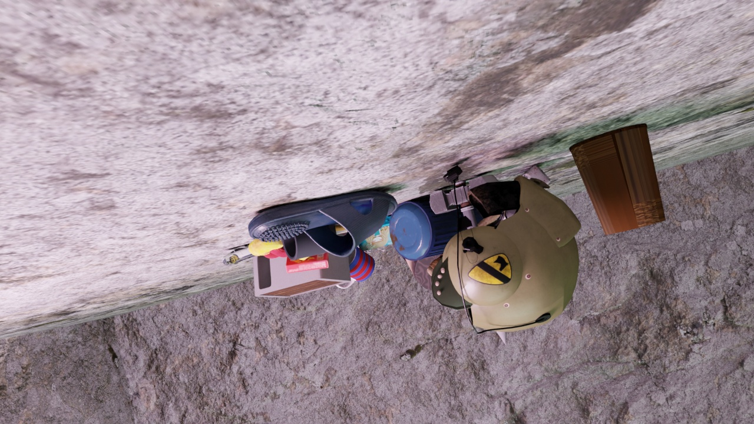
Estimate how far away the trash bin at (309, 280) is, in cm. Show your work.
Edges: (253, 278), (349, 269)
Physical size across the view ≈ 24.0 cm
Size in pixels = √((349 − 253)² + (278 − 269)²) = 96 px
Focal length ≈ 540 px
Distance = focal length × physical size ÷ size in pixels = 540 × 24.0 ÷ 96 = 135.0 cm
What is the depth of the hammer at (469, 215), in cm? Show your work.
Edges: (484, 175), (447, 307)
Physical size across the view ≈ 26.5 cm
Size in pixels = √((484 − 447)² + (307 − 175)²) = 137 px
Distance = focal length × physical size ÷ size in pixels = 540 × 26.5 ÷ 137 = 104.5 cm
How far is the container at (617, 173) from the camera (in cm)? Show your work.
Edges: (605, 132), (630, 230)
Physical size across the view ≈ 17.8 cm
Size in pixels = √((630 − 605)² + (230 − 132)²) = 101 px
Distance = focal length × physical size ÷ size in pixels = 540 × 17.8 ÷ 101 = 95.2 cm
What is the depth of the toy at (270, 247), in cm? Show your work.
Edges: (247, 247), (285, 250)
Physical size across the view ≈ 7.8 cm
Size in pixels = √((285 − 247)² + (250 − 247)²) = 38 px
Distance = focal length × physical size ÷ size in pixels = 540 × 7.8 ÷ 38 = 110.8 cm
